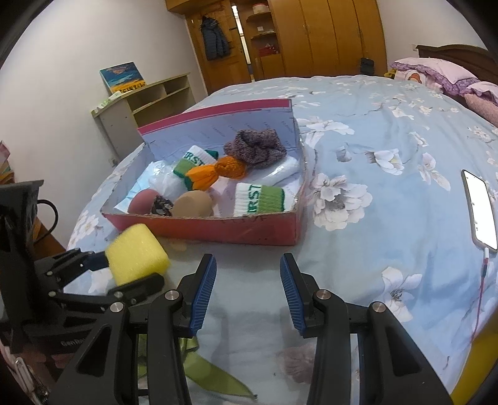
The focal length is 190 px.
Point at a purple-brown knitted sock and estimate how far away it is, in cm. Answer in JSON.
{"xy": [258, 148], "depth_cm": 21.5}
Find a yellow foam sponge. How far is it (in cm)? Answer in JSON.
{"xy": [135, 255], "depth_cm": 14.9}
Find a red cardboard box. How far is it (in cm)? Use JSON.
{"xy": [210, 127], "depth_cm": 27.5}
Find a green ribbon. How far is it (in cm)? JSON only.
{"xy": [203, 369], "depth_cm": 11.7}
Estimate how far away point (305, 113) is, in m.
0.41
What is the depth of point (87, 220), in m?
0.30
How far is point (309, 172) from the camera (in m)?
0.23
